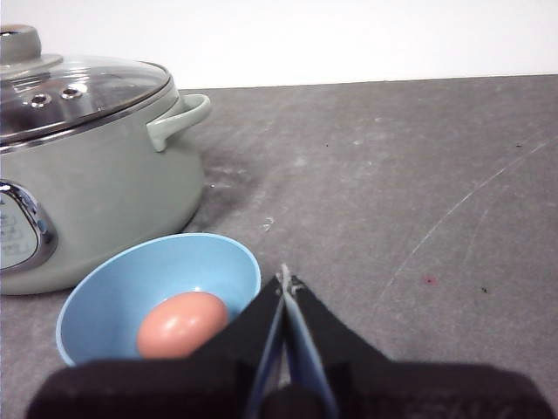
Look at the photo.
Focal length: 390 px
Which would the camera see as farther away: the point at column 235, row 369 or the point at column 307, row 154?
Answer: The point at column 307, row 154
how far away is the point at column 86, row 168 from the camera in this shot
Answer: 283 mm
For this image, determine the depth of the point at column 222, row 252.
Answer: 285 mm
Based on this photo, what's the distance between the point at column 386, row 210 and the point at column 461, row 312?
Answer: 134 mm
